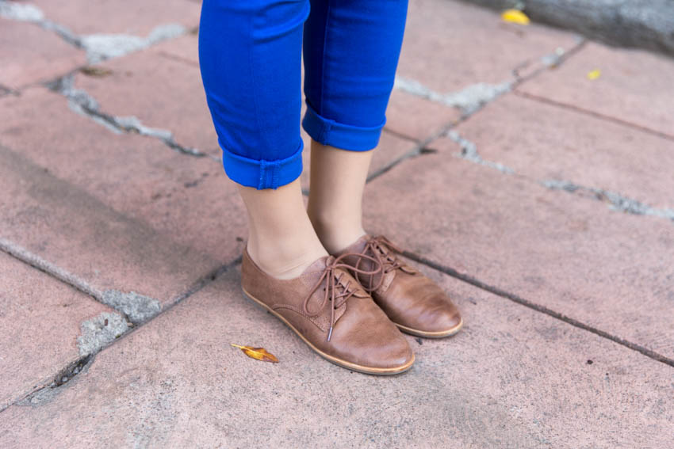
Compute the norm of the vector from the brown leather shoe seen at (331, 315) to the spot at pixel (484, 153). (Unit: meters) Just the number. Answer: 0.61
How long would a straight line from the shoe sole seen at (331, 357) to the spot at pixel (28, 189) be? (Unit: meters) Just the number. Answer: 0.56
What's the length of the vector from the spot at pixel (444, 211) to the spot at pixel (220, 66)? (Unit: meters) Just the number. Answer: 0.56
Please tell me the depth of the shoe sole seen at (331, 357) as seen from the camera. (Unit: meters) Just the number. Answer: 1.14
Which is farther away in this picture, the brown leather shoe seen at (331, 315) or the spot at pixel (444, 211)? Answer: spot at pixel (444, 211)
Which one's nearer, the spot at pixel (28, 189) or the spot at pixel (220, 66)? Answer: spot at pixel (220, 66)
